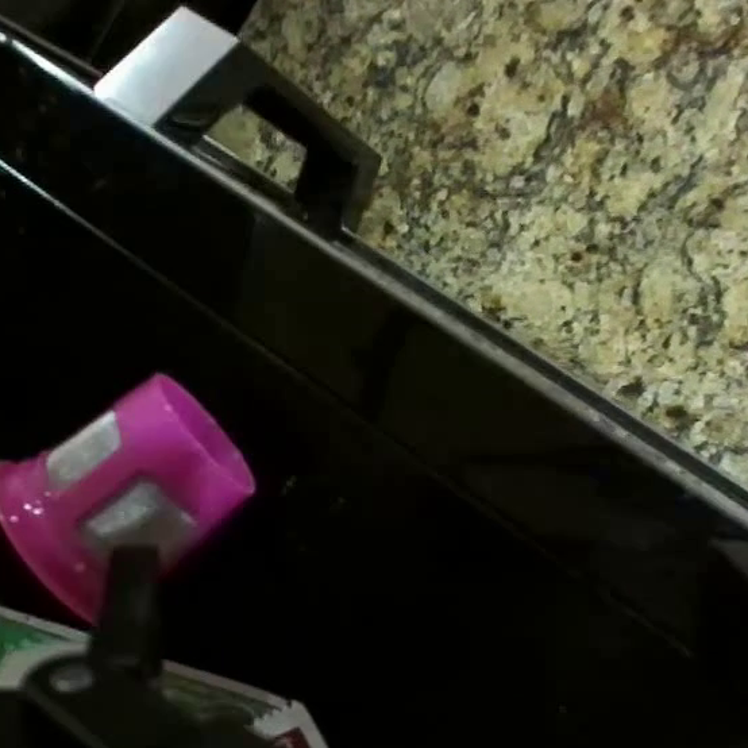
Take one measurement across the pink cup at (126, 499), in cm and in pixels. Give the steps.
Physical size ≈ 3.6 cm
Opposite edges: (79, 431), (171, 564)
Size in pixels = √((171 - 79)² + (564 - 431)²) = 162 px
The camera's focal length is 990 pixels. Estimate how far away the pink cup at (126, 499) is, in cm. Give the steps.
Distance = focal length · physical size / size in pixels = 990 · 3.6 / 162 = 22.0 cm
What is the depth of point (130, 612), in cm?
13.2
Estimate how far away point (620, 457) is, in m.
0.210
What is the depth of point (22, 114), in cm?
26.6
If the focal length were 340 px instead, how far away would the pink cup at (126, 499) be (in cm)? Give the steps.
Distance = focal length · physical size / size in pixels = 340 · 3.6 / 162 = 7.6 cm
